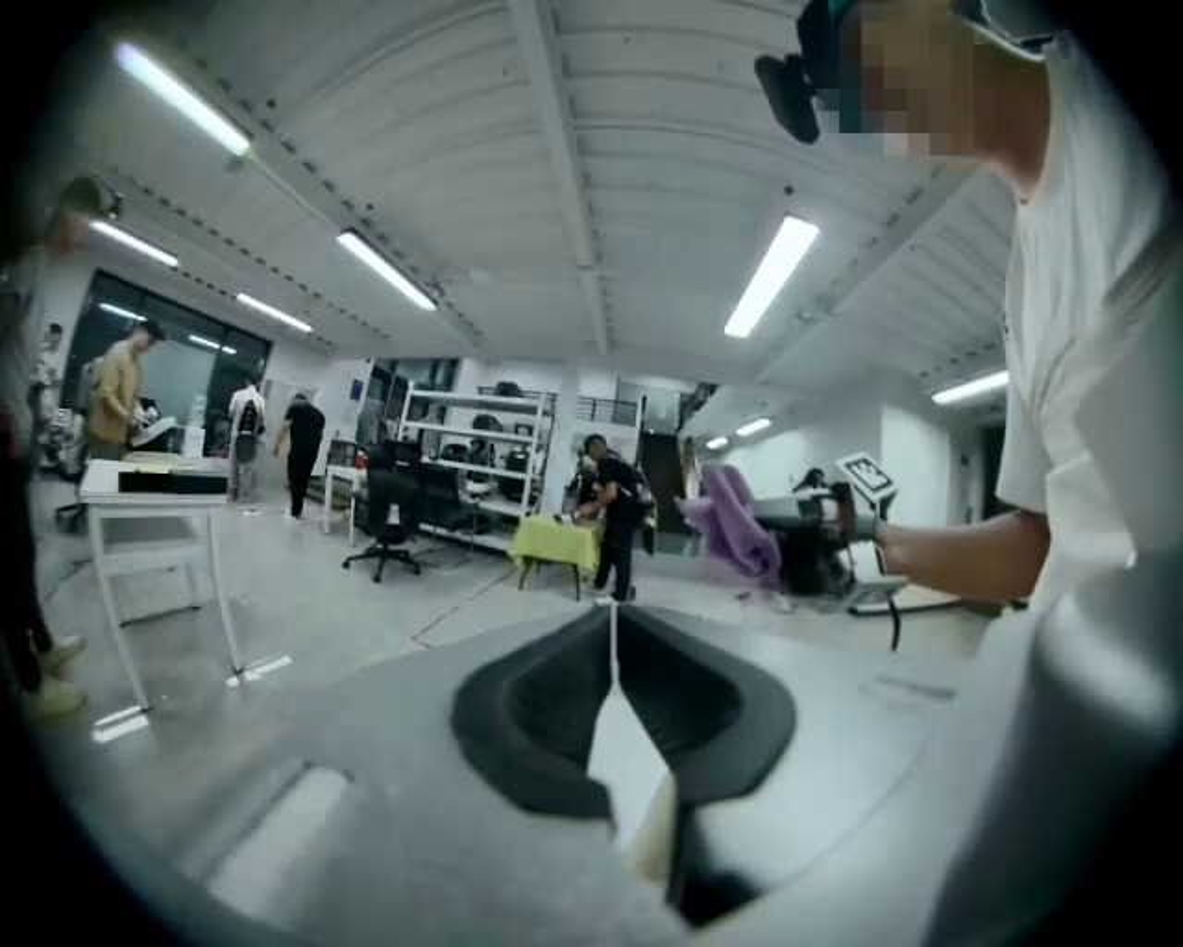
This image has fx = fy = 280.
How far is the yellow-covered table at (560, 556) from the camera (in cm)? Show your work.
Real size ≈ 80.5 cm
Endpoints: (509, 547), (597, 563)
Size in pixels = √((597 - 509)² + (563 - 547)²) = 89 px
Depth = focal length · real size / size in pixels = 280 · 80.5 / 89 = 253.3 cm
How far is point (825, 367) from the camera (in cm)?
296.2
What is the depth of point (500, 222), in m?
1.730
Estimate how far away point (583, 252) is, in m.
1.821
